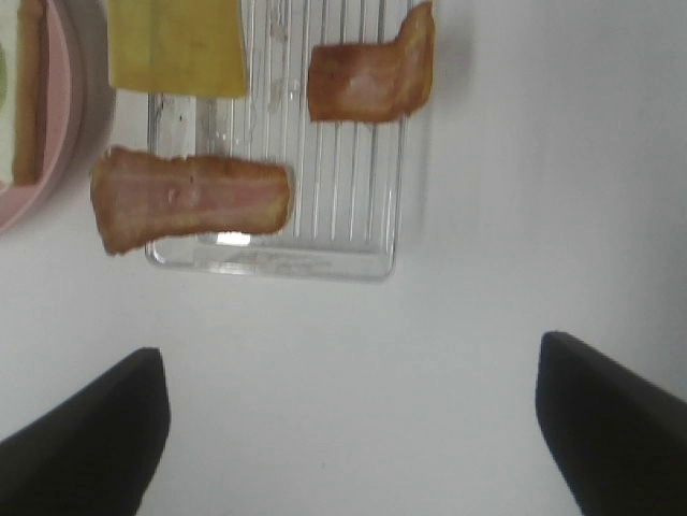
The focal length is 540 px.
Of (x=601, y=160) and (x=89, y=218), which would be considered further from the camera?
(x=89, y=218)

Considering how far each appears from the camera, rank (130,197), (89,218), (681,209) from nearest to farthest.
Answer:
(130,197), (681,209), (89,218)

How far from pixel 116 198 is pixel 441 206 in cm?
18.0

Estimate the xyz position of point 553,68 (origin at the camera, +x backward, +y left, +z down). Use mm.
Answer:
(-310, -120, -96)

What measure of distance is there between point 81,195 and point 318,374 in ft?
0.612

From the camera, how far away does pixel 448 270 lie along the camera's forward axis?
326mm

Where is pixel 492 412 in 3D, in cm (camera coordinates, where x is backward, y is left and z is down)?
(-33.3, -9.2, 10.8)

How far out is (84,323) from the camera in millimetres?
347

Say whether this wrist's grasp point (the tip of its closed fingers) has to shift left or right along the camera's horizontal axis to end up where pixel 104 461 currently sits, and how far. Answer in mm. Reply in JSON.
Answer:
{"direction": "left", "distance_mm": 41}

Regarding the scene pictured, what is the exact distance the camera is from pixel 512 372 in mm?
330

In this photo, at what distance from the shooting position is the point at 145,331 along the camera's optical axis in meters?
0.345

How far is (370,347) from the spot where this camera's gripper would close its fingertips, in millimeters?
218

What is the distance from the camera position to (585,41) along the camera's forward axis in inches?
12.08

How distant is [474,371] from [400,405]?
51mm

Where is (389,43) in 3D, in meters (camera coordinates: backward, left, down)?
(-0.303, -0.026, -0.109)

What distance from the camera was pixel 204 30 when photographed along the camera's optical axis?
29.0 centimetres

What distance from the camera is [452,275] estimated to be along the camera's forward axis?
32.6 cm

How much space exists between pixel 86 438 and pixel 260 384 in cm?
26.4

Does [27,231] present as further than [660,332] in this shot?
Yes

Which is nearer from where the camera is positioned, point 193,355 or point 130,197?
point 130,197

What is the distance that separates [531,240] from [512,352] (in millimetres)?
69

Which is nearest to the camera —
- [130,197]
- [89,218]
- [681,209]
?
[130,197]

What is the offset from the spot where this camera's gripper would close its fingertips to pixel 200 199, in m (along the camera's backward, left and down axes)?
(-0.178, 0.080, -0.052)

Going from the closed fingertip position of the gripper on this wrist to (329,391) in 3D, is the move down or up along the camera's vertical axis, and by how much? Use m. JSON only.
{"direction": "down", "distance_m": 0.066}

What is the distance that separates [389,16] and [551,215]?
0.150m

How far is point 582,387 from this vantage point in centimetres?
10.0

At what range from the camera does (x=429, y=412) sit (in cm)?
33.6
